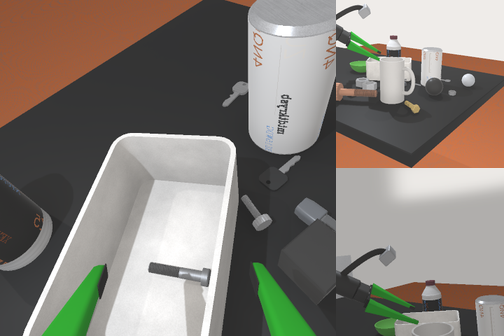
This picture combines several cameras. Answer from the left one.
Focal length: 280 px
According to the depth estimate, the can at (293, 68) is 18cm from the camera.
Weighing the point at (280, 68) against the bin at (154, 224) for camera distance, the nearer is the point at (280, 68).
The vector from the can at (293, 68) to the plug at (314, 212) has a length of 11cm.
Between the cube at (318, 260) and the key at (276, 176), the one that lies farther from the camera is the key.
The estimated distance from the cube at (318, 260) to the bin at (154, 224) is 13cm.
